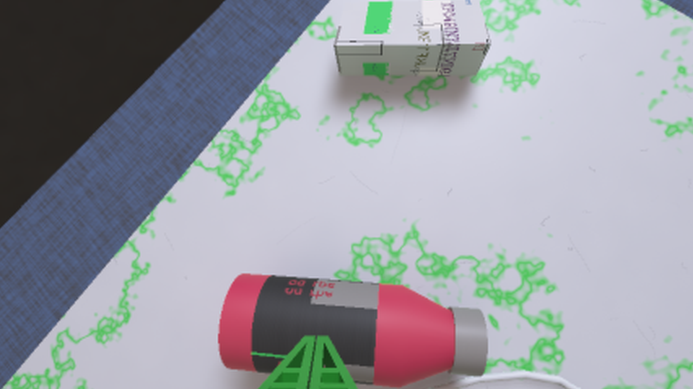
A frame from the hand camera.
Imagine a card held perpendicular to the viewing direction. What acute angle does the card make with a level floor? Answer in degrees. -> about 14°
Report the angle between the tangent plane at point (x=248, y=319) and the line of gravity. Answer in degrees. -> about 81°
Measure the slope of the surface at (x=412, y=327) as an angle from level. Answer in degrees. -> about 29°
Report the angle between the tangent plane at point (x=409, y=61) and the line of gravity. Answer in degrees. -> about 0°
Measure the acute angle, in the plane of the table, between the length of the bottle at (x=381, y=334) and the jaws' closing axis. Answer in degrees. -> about 4°
